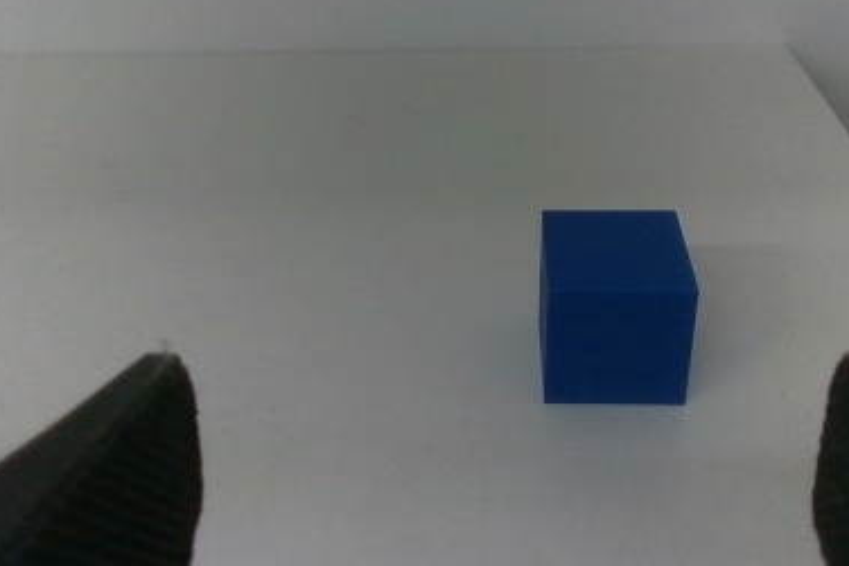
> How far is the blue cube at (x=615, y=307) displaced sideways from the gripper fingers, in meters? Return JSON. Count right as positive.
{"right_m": 0.044}
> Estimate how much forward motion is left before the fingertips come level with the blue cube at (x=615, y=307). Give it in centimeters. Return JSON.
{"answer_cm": 19.6}
